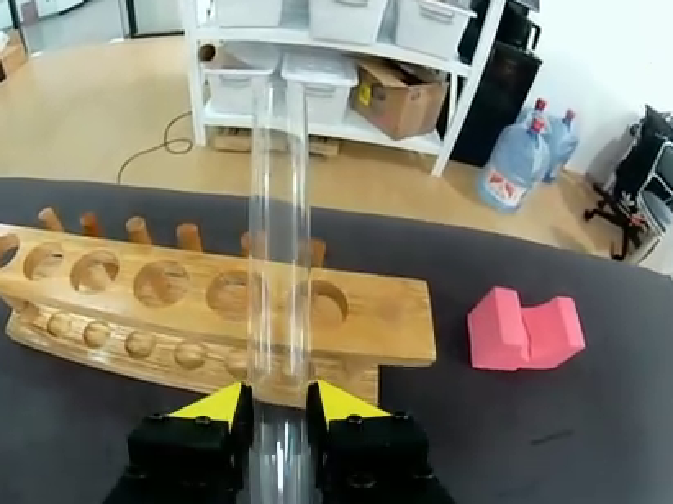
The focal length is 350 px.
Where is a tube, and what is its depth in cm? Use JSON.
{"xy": [280, 218], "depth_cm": 10.9}
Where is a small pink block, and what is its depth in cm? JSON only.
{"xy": [495, 321], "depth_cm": 18.6}
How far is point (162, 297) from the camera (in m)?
0.128
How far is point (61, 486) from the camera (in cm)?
13.3
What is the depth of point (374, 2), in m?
0.888
